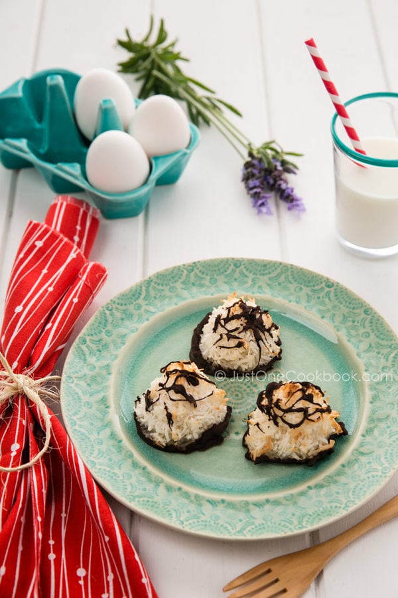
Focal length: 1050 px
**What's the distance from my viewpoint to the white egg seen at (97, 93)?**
0.802 m

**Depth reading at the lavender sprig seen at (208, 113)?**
0.887 m

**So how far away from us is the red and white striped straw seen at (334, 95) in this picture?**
0.717 m

